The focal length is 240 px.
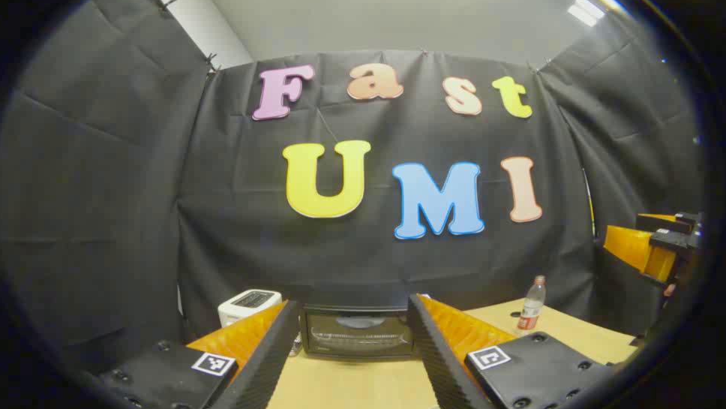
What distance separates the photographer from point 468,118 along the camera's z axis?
978 millimetres

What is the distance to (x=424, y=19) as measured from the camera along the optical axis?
63.62 inches

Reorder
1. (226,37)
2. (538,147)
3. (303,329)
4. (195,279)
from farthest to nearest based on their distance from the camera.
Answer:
(226,37) → (538,147) → (195,279) → (303,329)

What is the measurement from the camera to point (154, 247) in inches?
25.65

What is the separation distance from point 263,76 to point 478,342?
1420 mm

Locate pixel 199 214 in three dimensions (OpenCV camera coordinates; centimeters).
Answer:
(-70.5, 5.7, 86.4)

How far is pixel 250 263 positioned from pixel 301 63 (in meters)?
1.185

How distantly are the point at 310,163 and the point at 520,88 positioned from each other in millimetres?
1258

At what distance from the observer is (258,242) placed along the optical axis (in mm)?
879

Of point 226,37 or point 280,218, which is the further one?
point 226,37

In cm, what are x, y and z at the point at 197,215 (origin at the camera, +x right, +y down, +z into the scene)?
(-71.2, 6.1, 86.1)

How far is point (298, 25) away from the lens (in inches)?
69.90

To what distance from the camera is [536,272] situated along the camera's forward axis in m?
0.838

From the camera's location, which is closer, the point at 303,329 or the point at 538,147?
the point at 303,329

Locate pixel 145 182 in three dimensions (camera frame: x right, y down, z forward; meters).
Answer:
(-0.836, -0.084, 0.642)

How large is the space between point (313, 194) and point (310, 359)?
66.3cm

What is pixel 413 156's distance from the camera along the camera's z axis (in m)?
0.950

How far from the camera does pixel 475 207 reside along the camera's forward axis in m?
0.903

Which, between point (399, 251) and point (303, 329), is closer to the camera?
point (303, 329)

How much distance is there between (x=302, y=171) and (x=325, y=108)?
1.186 ft

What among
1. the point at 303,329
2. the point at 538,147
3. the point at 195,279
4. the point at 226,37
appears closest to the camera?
the point at 303,329

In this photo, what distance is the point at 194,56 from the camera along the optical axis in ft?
2.867

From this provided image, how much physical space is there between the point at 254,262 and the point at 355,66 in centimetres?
116.3
